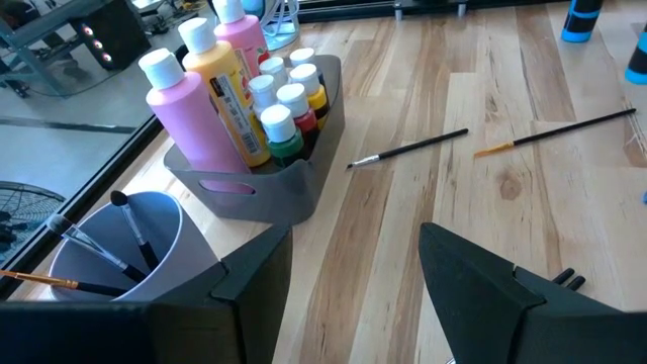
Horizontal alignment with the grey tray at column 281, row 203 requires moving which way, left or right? left
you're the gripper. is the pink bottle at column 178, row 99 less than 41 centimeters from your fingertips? yes
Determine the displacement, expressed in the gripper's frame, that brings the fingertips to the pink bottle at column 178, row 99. left 12.9 centimeters, up 3.0 centimeters, forward 17.3 centimeters
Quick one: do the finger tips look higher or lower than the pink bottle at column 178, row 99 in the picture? lower
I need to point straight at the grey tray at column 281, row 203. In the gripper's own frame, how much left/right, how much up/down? left 5.1 centimeters, down 6.4 centimeters
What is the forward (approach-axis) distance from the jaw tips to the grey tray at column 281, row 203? about 18.0 centimeters
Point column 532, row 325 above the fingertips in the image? no
